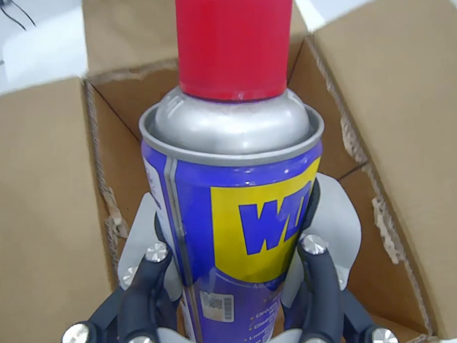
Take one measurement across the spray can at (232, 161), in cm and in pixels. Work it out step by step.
Physical size ~ 5.6 cm
Endpoints: (144, 161), (318, 161)
Size in the image = 318 - 144 = 174 px
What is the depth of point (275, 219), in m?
0.076
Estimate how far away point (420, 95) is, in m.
0.193
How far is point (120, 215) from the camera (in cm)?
20.2
